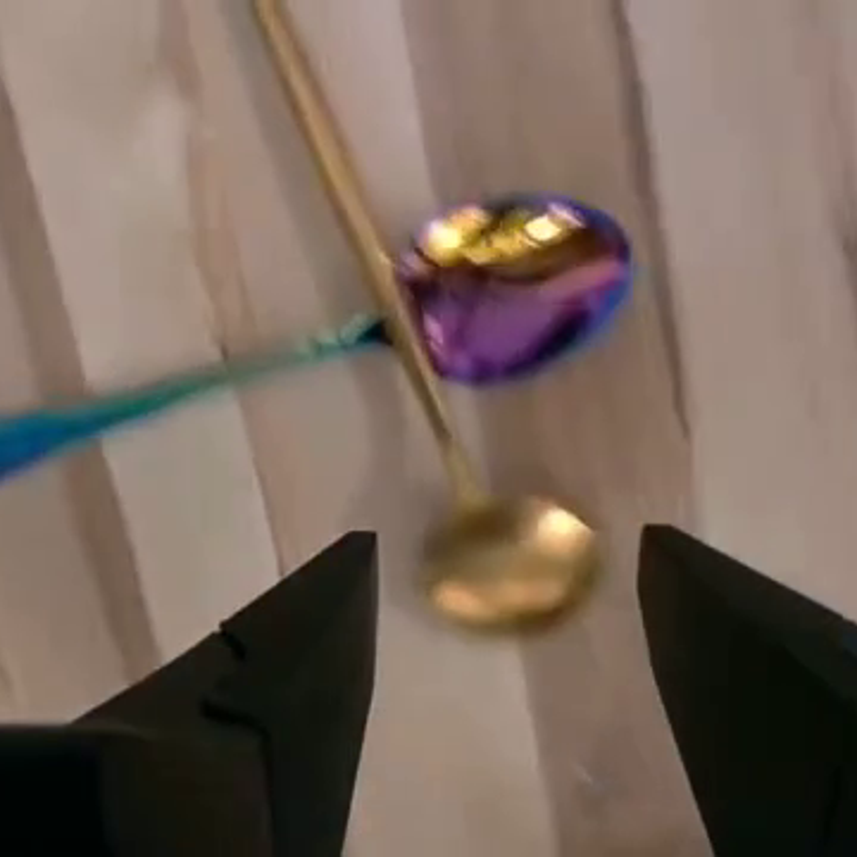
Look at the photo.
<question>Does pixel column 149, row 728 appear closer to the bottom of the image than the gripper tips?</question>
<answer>yes</answer>
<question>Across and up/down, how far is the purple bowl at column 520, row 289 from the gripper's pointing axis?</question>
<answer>right by 6 mm, up by 26 mm</answer>
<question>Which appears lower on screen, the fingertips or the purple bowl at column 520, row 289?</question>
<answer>the fingertips</answer>
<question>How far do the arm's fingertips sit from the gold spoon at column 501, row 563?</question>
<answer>about 66 mm</answer>
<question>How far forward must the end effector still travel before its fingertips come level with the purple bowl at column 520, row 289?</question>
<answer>about 64 mm</answer>
